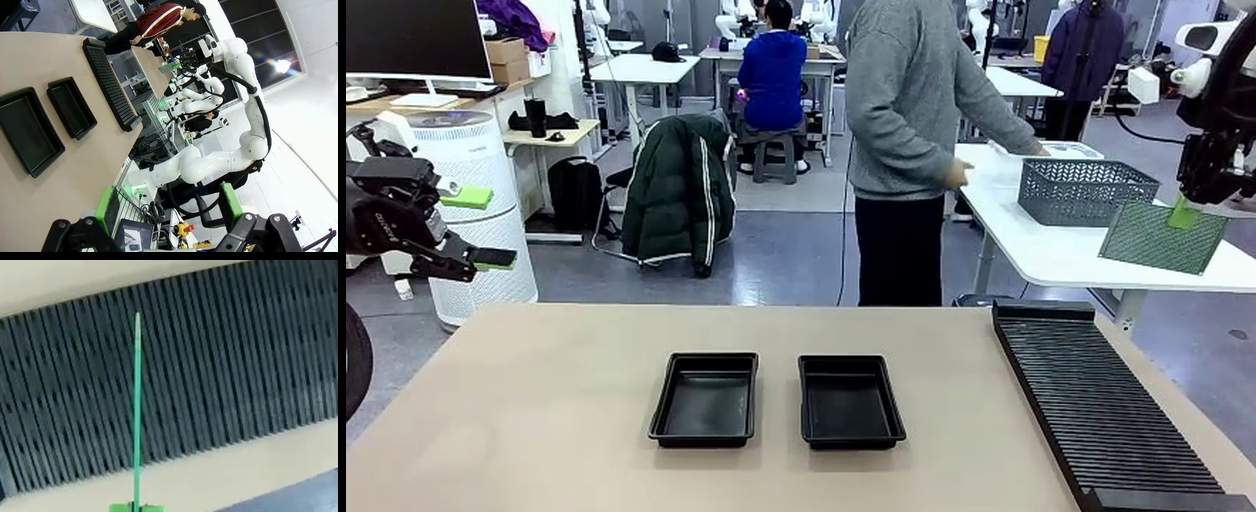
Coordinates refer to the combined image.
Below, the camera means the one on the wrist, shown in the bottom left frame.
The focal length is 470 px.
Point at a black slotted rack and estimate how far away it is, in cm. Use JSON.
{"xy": [167, 386], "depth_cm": 45.7}
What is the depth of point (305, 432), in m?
0.496
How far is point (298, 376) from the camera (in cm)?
45.9
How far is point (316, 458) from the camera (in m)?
0.504
